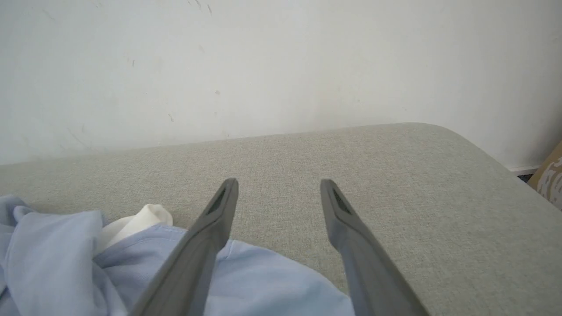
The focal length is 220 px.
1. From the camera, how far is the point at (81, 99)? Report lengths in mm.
473 mm
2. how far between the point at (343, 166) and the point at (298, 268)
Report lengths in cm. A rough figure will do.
16 cm
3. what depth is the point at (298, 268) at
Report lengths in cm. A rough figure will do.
17 cm
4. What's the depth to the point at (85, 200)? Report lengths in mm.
268 mm
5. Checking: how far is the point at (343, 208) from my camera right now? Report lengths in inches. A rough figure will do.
4 in
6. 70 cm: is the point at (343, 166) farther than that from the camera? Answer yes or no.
no
